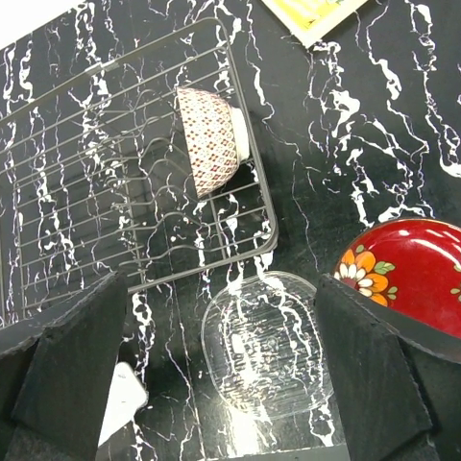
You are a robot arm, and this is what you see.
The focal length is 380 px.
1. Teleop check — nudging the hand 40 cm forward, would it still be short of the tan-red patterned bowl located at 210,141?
nope
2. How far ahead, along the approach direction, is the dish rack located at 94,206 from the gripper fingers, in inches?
11.6 in
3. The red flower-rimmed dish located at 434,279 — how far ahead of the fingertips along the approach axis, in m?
0.117 m
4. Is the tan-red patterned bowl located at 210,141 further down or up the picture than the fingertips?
up
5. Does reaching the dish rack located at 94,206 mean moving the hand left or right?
left
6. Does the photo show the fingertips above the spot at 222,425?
yep
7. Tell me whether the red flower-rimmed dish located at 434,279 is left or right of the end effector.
right
